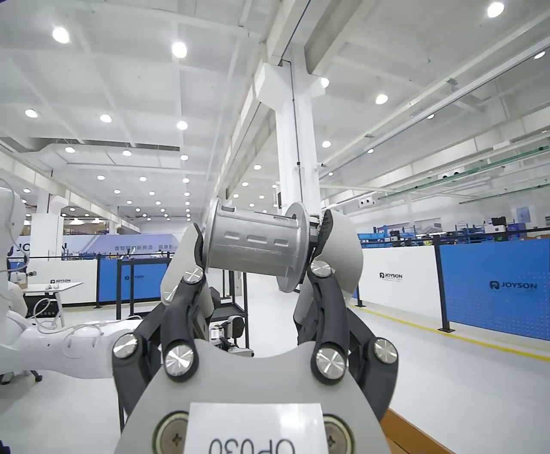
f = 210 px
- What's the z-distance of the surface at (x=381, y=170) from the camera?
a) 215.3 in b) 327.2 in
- a
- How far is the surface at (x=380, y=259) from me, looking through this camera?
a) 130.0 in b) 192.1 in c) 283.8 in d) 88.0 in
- a
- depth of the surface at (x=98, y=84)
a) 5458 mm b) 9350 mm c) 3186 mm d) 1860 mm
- c
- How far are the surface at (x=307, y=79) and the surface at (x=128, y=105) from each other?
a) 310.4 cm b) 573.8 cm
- a
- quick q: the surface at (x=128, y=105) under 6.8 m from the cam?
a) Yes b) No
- a
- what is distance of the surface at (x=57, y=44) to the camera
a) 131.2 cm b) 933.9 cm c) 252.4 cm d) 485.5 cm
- c
